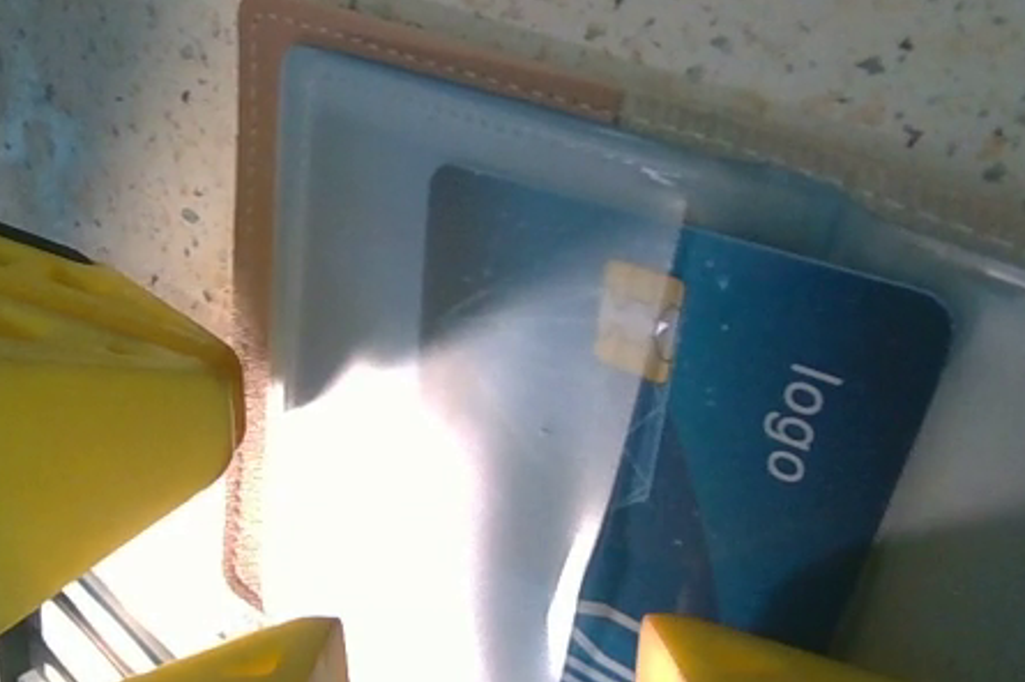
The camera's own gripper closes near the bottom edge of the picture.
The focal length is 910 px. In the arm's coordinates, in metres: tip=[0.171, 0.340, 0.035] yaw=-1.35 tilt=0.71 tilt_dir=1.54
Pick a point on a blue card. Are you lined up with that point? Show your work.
Blue card: pixel (775, 434)
Going straight down, the gripper lands at: (584, 588)
Offset right in the picture ~ 0.021 m
Offset up in the picture ~ 0.025 m
Picture right, in the arm's axes = (cos(yaw), sin(yaw)) = (cos(-1.35), sin(-1.35)) = (0.219, -0.976)
Picture up, in the arm's axes = (-sin(yaw), cos(yaw)) = (0.976, 0.219)
Move = offset right * picture right + offset up * picture up = 0.021 * (0.219, -0.976) + 0.025 * (0.976, 0.219) = (0.029, -0.015) m
Target = tip + move = (0.171, 0.340) + (0.029, -0.015) = (0.200, 0.325) m
Distance to move = sqrt(0.029**2 + (-0.015)**2) = 0.033 m
Lined up (within 0.02 m)? 0.033 >= 0.02, so no
